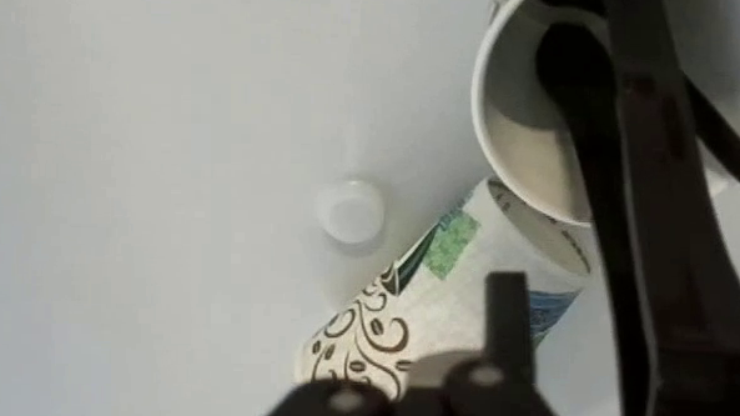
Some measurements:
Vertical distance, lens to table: 33.1 centimetres
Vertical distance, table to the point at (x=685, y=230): 19.7 centimetres
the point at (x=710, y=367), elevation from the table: 23.0 centimetres
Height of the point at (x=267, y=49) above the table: 0.0 centimetres
